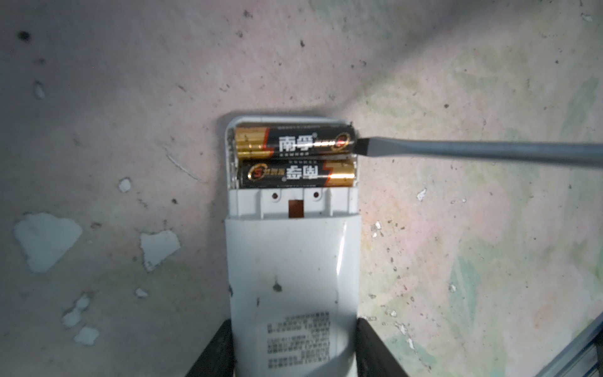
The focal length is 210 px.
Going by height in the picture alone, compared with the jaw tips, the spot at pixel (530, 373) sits lower.
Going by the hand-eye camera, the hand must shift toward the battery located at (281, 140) up.
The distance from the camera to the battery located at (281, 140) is 7.3 cm.
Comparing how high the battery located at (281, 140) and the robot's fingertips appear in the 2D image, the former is higher.
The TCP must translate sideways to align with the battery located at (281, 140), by 0.3 cm left.
